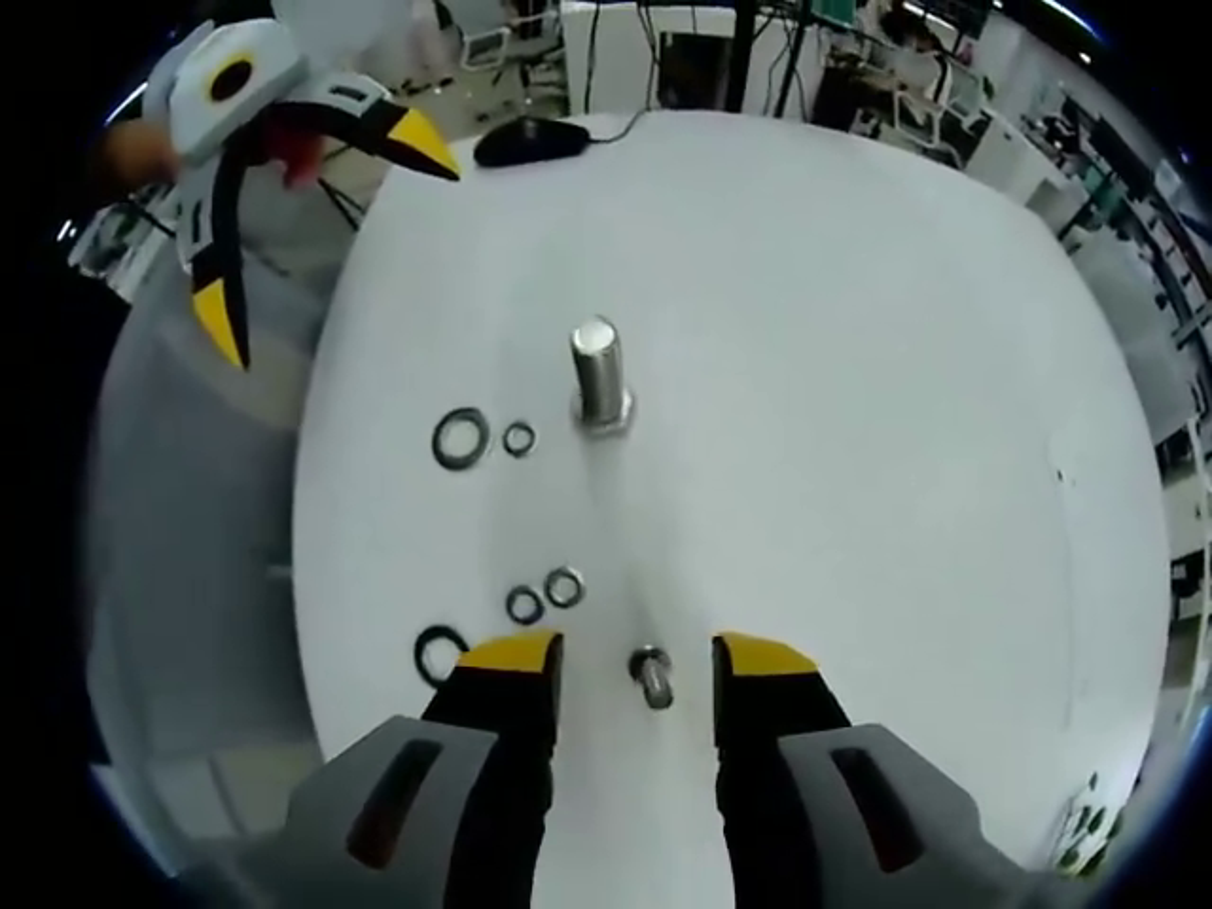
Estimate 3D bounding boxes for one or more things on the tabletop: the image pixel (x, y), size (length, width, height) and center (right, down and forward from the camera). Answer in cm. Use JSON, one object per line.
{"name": "large silver bolt", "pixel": [603, 404], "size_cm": [2.9, 2.3, 6.7], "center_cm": [-0.2, -3.0, 17.6]}

